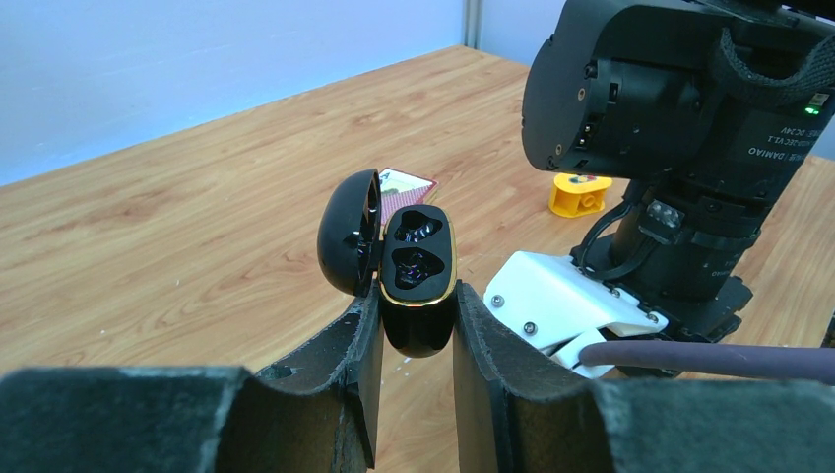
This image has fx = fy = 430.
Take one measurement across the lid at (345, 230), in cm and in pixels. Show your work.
Real span ≈ 1.8 cm
Edges: (319, 229), (379, 233)
Apparent span = √((379 − 319)² + (233 − 229)²) = 60 px
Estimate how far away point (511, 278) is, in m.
0.193
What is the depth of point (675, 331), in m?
0.196
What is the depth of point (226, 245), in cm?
40.9
